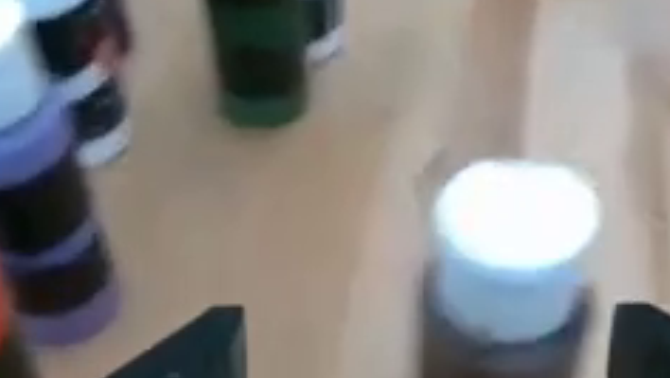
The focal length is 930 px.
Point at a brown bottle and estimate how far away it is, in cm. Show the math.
Pixel: (506, 291)
Edge pixels: (422, 348), (577, 362)
Span in the image = √((577 - 422)² + (362 - 348)²) = 156 px
True span ≈ 2.8 cm
Distance = focal length × true span / span in the image = 930 × 2.8 / 156 = 16.7 cm
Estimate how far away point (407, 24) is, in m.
0.367
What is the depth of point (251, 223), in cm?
29.3
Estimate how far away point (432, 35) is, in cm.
36.0
